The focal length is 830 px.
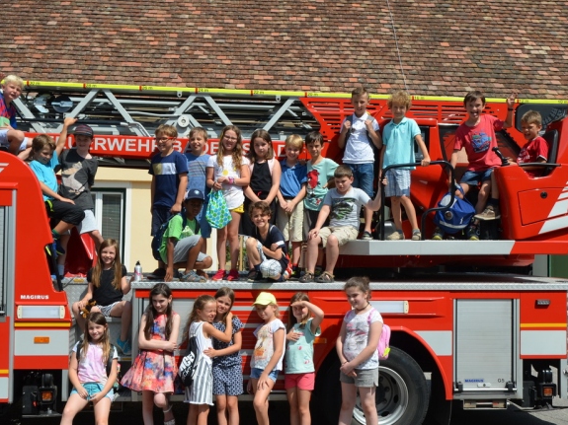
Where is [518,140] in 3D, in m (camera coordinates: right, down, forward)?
(2.42, -0.74, 8.56)

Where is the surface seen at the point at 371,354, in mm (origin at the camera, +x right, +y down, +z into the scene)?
(735, 1189, 6913)

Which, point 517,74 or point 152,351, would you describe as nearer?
point 152,351

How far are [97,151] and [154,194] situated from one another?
86 cm

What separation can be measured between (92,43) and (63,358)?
9351mm

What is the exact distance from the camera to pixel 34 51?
1481 centimetres

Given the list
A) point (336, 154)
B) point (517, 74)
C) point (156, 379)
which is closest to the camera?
point (156, 379)

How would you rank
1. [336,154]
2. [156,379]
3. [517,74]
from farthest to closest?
[517,74], [336,154], [156,379]

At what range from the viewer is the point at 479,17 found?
17.1m

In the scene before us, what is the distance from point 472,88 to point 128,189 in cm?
647

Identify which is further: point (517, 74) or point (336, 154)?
point (517, 74)

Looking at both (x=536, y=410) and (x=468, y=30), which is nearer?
(x=536, y=410)

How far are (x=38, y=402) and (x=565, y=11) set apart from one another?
14424mm

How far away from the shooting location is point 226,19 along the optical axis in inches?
637

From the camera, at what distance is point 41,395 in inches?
278

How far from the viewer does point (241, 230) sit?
7948 mm

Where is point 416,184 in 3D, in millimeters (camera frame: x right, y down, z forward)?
(1318, -276, 8246)

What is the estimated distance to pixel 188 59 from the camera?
14.9 meters

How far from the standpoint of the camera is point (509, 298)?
758 cm

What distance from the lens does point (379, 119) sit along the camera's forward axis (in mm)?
8350

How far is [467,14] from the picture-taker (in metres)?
17.2

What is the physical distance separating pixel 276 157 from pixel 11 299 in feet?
9.57

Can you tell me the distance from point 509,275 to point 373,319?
238 cm
